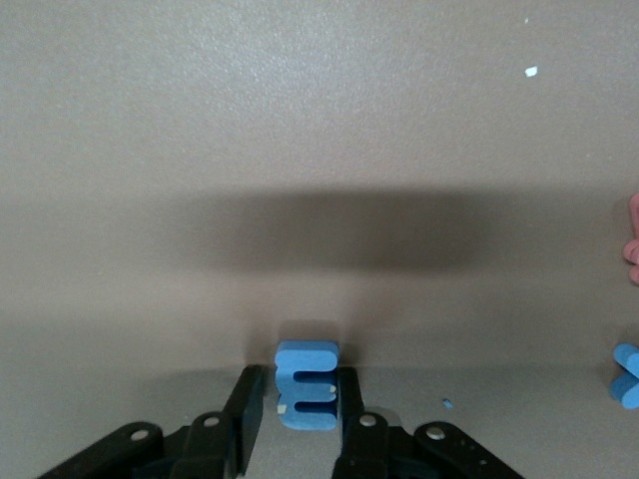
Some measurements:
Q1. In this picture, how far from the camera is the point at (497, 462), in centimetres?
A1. 9.6 cm

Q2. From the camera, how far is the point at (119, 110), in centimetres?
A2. 13.2 cm

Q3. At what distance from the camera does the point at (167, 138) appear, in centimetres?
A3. 13.4 cm

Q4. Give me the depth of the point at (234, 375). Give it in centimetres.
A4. 15.9 cm

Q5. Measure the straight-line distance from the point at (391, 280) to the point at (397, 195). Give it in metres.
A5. 0.032 m

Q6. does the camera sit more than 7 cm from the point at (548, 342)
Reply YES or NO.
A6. YES

